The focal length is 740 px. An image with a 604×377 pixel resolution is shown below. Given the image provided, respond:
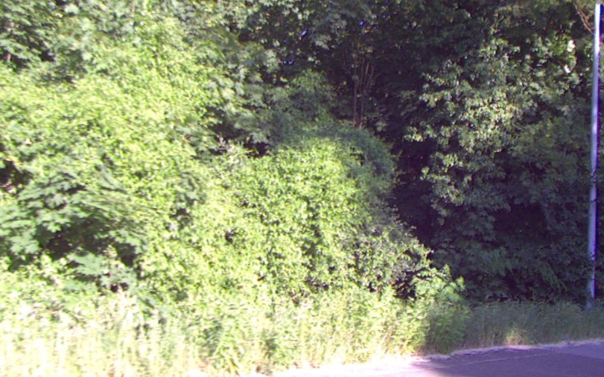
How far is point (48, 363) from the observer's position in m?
7.20

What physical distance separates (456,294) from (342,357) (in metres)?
3.69

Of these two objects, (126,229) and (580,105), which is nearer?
(126,229)

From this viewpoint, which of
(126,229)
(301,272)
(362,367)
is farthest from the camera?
(301,272)

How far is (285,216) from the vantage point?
11.8 meters

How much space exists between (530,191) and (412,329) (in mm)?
5514

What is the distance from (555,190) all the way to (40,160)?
976cm

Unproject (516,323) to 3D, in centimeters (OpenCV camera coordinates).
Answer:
(355, 218, 1240)

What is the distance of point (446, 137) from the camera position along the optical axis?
15112mm

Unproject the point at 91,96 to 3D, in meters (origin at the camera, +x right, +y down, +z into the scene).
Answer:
(-2.62, -1.10, 9.14)

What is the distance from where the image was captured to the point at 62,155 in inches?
358

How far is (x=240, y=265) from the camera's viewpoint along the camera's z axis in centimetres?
1142

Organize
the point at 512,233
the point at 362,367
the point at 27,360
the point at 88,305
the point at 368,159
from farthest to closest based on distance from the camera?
the point at 512,233 → the point at 368,159 → the point at 362,367 → the point at 88,305 → the point at 27,360

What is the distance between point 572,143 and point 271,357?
10.5 m

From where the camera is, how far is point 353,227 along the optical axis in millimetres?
12100

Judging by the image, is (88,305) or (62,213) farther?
(62,213)

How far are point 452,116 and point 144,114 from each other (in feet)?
23.8

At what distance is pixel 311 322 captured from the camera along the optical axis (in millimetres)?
10029

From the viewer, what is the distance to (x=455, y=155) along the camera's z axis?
15018mm

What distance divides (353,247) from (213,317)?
4275mm

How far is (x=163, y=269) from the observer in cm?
980

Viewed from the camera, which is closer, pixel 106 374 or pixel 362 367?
pixel 106 374

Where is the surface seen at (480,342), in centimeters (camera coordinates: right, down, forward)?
(286, 239, 1193)
